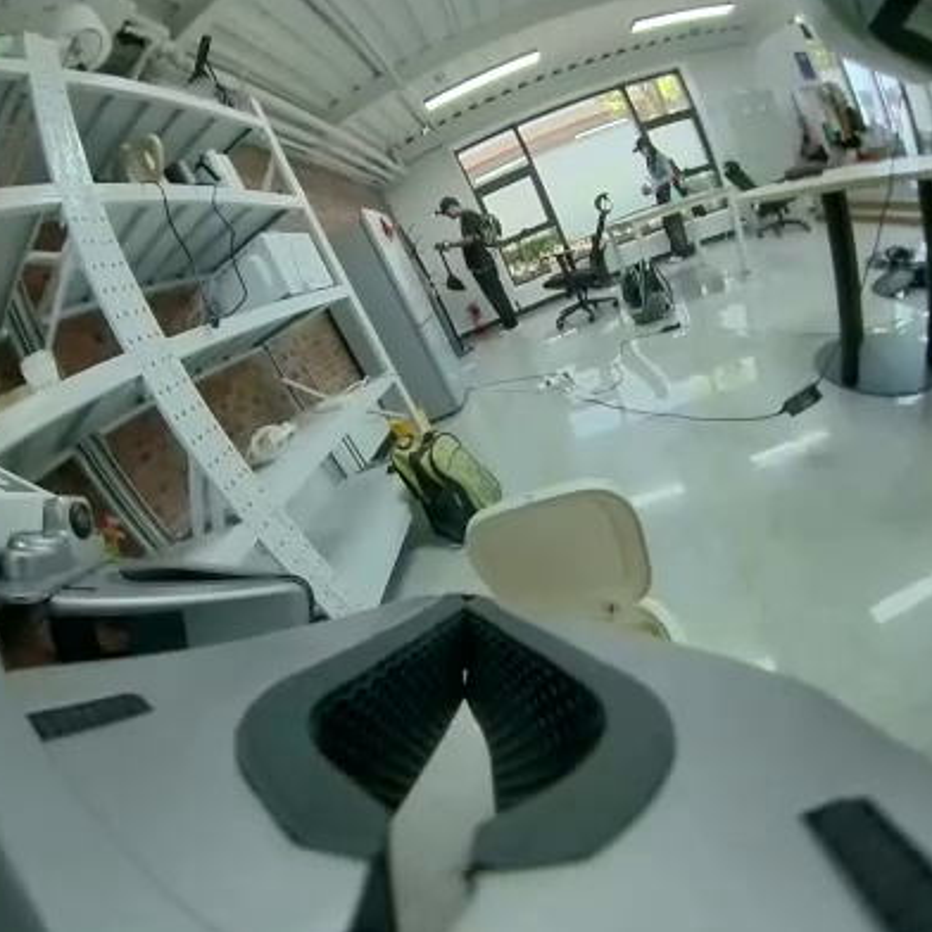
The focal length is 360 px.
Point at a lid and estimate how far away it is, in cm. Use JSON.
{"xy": [562, 545], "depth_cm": 37.4}
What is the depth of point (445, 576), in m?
1.150
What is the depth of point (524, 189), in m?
4.102
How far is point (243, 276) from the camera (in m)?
1.057
